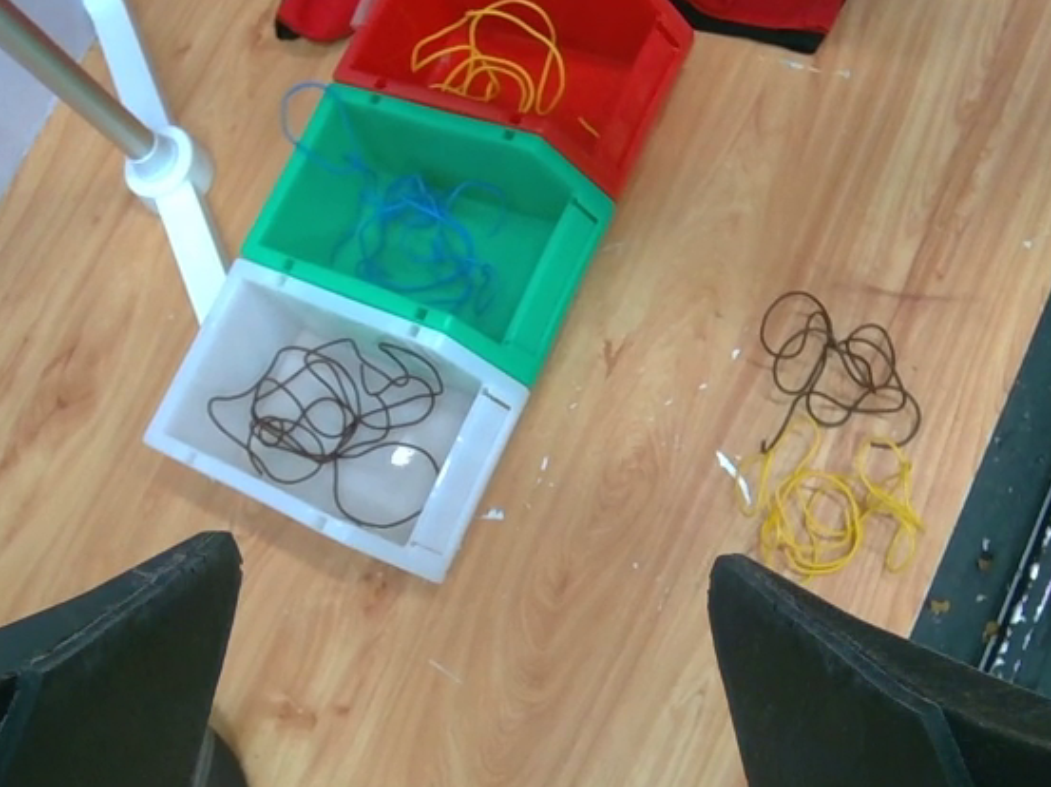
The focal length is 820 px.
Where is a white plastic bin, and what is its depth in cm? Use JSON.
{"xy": [278, 314], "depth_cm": 50.1}
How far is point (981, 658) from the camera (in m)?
0.409
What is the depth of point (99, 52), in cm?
64.8
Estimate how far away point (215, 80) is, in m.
0.615
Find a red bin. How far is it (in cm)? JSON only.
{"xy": [624, 38], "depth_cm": 50.8}
